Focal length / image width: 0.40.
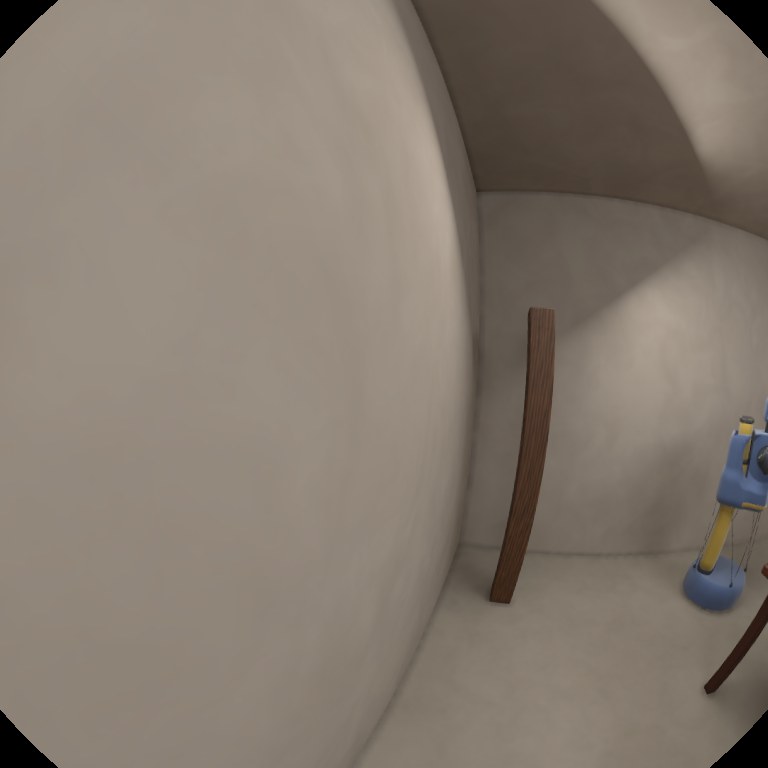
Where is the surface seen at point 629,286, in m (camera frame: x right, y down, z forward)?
(1.891, -0.751, 1.715)

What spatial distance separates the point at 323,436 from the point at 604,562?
2670 mm

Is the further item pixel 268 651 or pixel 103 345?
pixel 268 651

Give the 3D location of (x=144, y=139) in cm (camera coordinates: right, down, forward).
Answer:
(-15.4, -15.7, 10.4)

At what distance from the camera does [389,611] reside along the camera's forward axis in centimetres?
64.6

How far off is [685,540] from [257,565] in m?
3.252

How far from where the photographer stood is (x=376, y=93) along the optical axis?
0.380 meters

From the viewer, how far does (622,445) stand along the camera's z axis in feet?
5.816

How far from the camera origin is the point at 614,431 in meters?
1.803

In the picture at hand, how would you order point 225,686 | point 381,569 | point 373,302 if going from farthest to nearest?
point 381,569, point 373,302, point 225,686

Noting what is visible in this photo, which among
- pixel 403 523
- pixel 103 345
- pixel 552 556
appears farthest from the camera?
pixel 552 556

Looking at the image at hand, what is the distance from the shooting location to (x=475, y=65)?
0.865 m

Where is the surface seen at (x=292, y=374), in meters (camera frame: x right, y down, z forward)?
(-0.089, -0.009, 0.287)

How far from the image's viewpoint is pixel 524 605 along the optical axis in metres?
1.419

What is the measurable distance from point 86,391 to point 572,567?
269.7 cm

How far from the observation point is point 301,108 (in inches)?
9.06

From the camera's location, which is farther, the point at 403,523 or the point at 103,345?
the point at 403,523

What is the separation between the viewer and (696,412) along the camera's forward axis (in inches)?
58.58

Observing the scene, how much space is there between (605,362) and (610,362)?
0.043m

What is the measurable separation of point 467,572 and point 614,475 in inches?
53.00

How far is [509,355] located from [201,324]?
2.213 metres

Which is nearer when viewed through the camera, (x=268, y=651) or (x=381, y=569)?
(x=268, y=651)

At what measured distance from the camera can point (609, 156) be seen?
4.080ft
